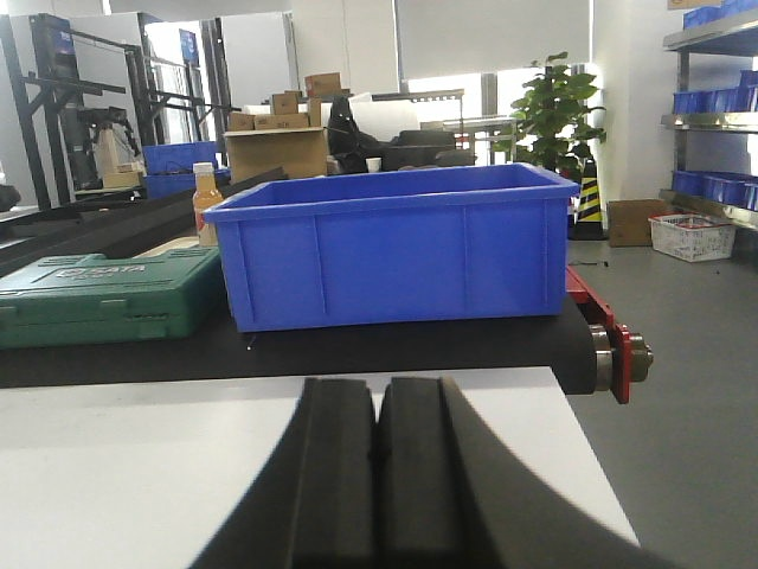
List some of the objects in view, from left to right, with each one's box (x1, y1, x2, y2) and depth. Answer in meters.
green plastic case: [0, 248, 225, 349]; 0.804 m
orange bottle with white cap: [193, 162, 224, 247]; 1.263 m
blue plastic bin: [205, 164, 578, 332]; 0.750 m

